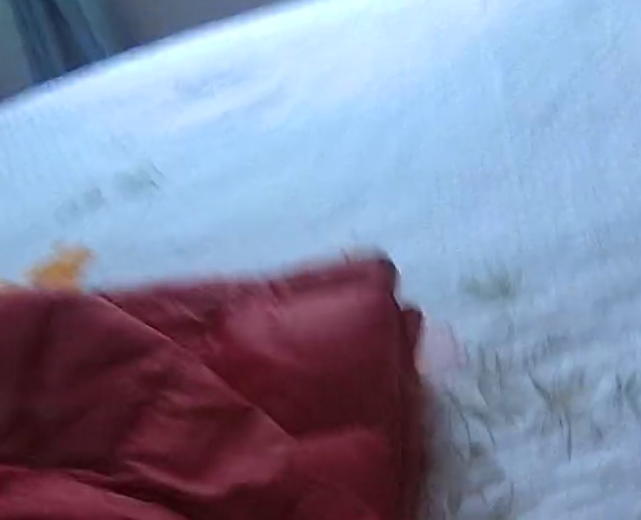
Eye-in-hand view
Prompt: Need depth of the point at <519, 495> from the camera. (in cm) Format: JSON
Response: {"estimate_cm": 18.5}

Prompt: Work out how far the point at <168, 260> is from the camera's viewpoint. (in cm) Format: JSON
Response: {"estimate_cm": 31.7}

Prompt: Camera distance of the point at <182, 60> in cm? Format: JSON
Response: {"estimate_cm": 50.2}

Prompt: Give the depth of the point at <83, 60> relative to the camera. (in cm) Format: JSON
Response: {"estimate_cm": 126.9}

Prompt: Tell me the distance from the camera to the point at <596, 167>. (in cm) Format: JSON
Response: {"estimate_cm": 28.2}

